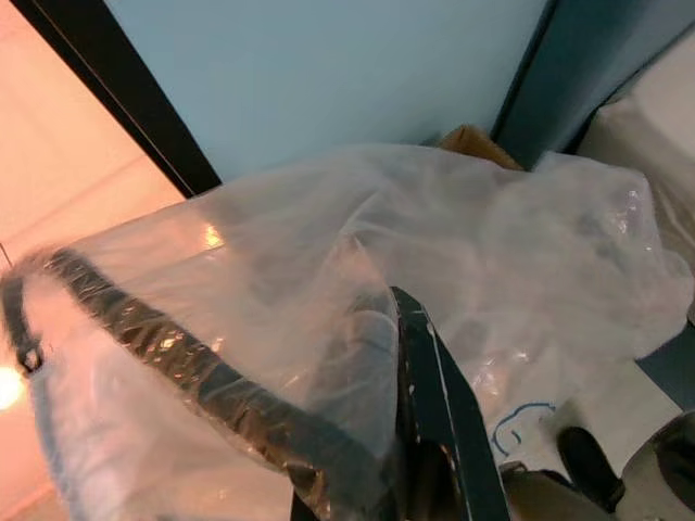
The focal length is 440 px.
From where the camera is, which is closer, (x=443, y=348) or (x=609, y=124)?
(x=443, y=348)

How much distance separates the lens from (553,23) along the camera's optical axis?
516 mm

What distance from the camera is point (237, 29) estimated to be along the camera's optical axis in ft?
0.985

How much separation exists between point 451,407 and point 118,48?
0.943 ft

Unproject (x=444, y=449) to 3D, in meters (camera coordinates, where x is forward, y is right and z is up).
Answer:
(0.065, 0.014, -0.028)

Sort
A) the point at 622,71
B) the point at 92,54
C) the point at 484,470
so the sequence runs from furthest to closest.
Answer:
1. the point at 622,71
2. the point at 92,54
3. the point at 484,470

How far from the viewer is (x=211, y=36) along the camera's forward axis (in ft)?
0.953

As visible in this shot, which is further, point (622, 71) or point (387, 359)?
point (622, 71)

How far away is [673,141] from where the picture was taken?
1.807ft

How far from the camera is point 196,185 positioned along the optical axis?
0.402 metres

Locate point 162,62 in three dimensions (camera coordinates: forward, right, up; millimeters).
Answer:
(284, -122, 127)

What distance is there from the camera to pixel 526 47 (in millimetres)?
579

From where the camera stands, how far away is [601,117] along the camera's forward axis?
1.994 feet

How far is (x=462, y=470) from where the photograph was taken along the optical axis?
0.063 m

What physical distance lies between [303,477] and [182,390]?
26 millimetres

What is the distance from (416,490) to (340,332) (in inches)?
1.11
